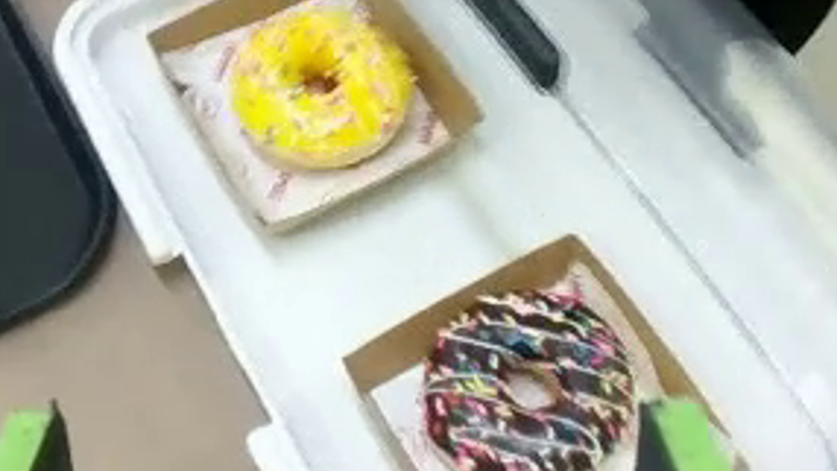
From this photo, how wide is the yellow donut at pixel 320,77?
The breadth of the yellow donut at pixel 320,77 is about 0.092 metres.
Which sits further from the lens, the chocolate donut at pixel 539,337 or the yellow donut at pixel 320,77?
Of the yellow donut at pixel 320,77 and the chocolate donut at pixel 539,337, the more distant from the viewpoint is the yellow donut.
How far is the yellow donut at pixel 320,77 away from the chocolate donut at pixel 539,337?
Straight-line distance, the yellow donut at pixel 320,77 to the chocolate donut at pixel 539,337: 0.184 metres.
